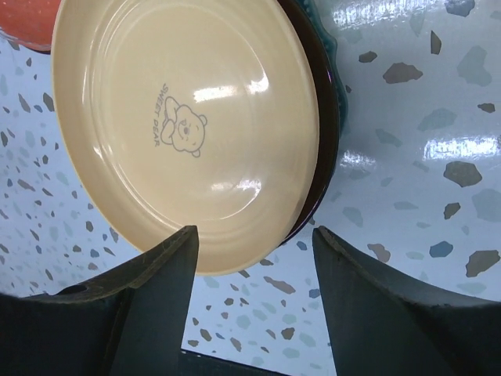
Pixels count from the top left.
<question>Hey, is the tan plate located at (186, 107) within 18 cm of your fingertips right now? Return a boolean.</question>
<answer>True</answer>
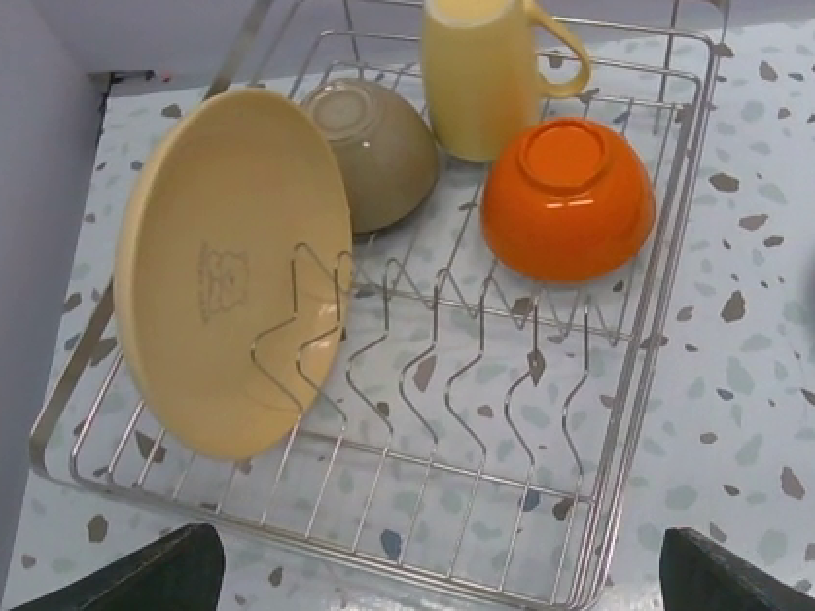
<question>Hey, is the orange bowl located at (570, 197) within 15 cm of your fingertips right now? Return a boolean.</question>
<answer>False</answer>
